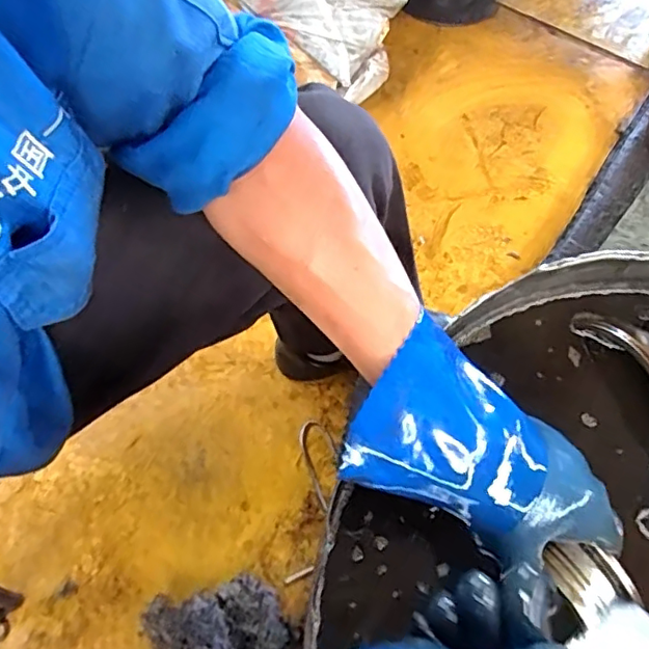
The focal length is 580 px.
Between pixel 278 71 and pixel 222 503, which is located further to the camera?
pixel 222 503

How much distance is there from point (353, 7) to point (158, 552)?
964 mm

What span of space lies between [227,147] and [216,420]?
2.007 ft

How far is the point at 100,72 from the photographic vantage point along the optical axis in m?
0.28

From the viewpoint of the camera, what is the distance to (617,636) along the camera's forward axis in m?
0.36

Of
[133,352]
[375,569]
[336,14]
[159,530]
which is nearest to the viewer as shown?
[375,569]

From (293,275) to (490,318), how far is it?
0.24m

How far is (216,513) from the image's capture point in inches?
32.68

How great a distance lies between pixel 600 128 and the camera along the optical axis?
3.533 ft

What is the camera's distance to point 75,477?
0.85 metres

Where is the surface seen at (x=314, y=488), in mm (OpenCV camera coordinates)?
(-11, 219, 830)

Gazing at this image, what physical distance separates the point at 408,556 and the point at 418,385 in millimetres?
176

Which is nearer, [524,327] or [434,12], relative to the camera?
[524,327]

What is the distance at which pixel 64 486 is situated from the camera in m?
0.85

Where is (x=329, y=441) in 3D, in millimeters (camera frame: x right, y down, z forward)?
(10, 162, 851)

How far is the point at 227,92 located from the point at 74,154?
0.278ft

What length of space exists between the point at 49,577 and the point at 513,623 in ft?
2.22

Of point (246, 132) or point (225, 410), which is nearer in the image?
point (246, 132)

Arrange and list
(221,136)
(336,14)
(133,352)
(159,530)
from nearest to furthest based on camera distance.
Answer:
(221,136) < (133,352) < (159,530) < (336,14)

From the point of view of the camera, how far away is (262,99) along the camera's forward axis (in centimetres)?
31.5

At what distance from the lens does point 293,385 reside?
89.3 cm

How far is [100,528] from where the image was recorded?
83.2 cm

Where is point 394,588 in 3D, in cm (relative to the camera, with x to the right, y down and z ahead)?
(5.3, 19.0, 44.9)
